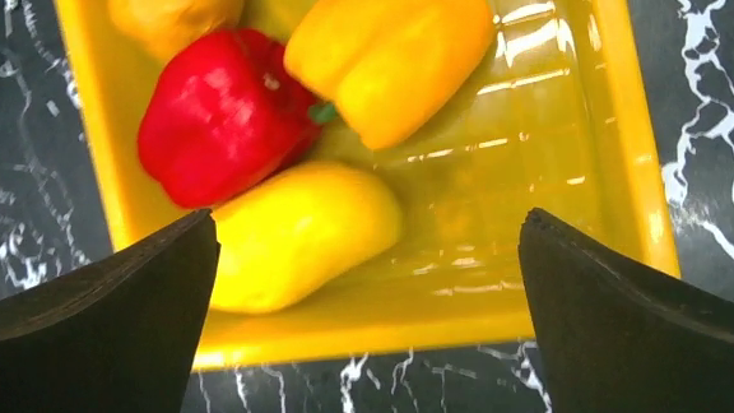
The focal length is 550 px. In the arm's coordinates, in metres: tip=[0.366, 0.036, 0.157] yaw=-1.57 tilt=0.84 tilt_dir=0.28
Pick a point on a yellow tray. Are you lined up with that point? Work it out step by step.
Yellow tray: at (540, 139)
Spot straight below the gripper: (446, 165)
Gap right in the picture: about 0.046 m
Gap up in the picture: about 0.014 m
Picture right, in the arm's axes = (cos(yaw), sin(yaw)) = (cos(-1.57), sin(-1.57)) = (0.001, -1.000)
Picture up, in the arm's axes = (-sin(yaw), cos(yaw)) = (1.000, 0.001)
Move = gap right * picture right + gap up * picture up = 0.046 * (0.001, -1.000) + 0.014 * (1.000, 0.001) = (0.014, -0.046) m
Goal = tip + move = (0.366, 0.036) + (0.014, -0.046) = (0.380, -0.010) m
Distance to move = sqrt(0.014^2 + (-0.046)^2) = 0.048 m
Lined up (within 0.02 m)? 0.048 >= 0.02, so no
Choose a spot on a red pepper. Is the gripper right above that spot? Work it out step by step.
Red pepper: at (228, 129)
Spot straight below the gripper: (446, 165)
Gap right in the picture: about -0.088 m
Gap up in the picture: about 0.020 m
Picture right, in the arm's axes = (cos(yaw), sin(yaw)) = (cos(-1.57), sin(-1.57)) = (0.001, -1.000)
Picture up, in the arm's axes = (-sin(yaw), cos(yaw)) = (1.000, 0.001)
Move = gap right * picture right + gap up * picture up = -0.088 * (0.001, -1.000) + 0.020 * (1.000, 0.001) = (0.020, 0.088) m
Goal = tip + move = (0.366, 0.036) + (0.020, 0.088) = (0.386, 0.124) m
Distance to move = sqrt(0.020^2 + 0.088^2) = 0.090 m
Lined up (within 0.02 m)? 0.090 >= 0.02, so no
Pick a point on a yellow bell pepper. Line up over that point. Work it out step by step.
Yellow bell pepper: at (390, 41)
Spot straight below the gripper: (446, 165)
Gap right in the picture: about -0.012 m
Gap up in the picture: about 0.056 m
Picture right, in the arm's axes = (cos(yaw), sin(yaw)) = (cos(-1.57), sin(-1.57)) = (0.001, -1.000)
Picture up, in the arm's axes = (-sin(yaw), cos(yaw)) = (1.000, 0.001)
Move = gap right * picture right + gap up * picture up = -0.012 * (0.001, -1.000) + 0.056 * (1.000, 0.001) = (0.056, 0.012) m
Goal = tip + move = (0.366, 0.036) + (0.056, 0.012) = (0.422, 0.048) m
Distance to move = sqrt(0.056^2 + 0.012^2) = 0.057 m
Lined up already (within 0.02 m)? 0.057 >= 0.02, so no
